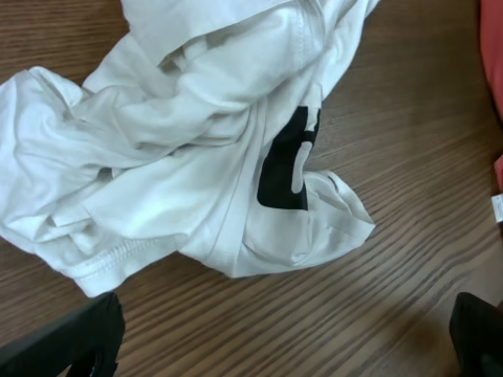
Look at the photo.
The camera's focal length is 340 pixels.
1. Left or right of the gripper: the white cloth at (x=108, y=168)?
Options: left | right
left
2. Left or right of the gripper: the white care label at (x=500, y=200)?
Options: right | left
right
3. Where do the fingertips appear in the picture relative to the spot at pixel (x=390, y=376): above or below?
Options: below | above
above
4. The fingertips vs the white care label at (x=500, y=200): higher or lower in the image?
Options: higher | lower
lower
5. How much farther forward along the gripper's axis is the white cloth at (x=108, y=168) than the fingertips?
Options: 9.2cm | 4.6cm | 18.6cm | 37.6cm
9.2cm
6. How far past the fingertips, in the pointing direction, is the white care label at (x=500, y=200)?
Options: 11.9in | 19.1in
11.9in
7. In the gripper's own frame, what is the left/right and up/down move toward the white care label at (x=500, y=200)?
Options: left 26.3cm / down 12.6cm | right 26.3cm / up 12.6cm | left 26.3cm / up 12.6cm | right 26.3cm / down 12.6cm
right 26.3cm / down 12.6cm
